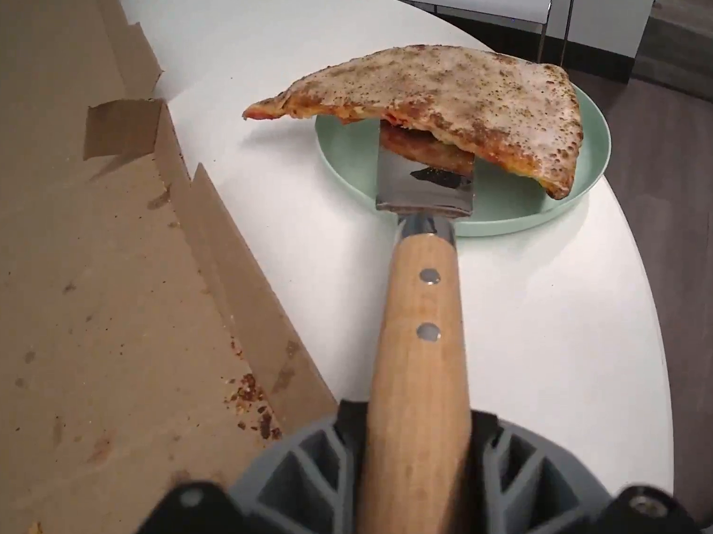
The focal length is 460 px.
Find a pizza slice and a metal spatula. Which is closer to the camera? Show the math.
Pizza slice: at (473, 98), depth ≈ 23.4 cm
Metal spatula: at (419, 379), depth ≈ 11.9 cm
Compare the depths: 11.9 < 23.4
Closer: metal spatula
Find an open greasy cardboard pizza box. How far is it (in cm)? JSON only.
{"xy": [15, 215], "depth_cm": 25.9}
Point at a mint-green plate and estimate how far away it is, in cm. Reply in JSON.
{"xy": [538, 215], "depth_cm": 24.1}
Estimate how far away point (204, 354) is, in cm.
20.6
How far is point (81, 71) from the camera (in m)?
0.358
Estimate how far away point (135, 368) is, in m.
0.201
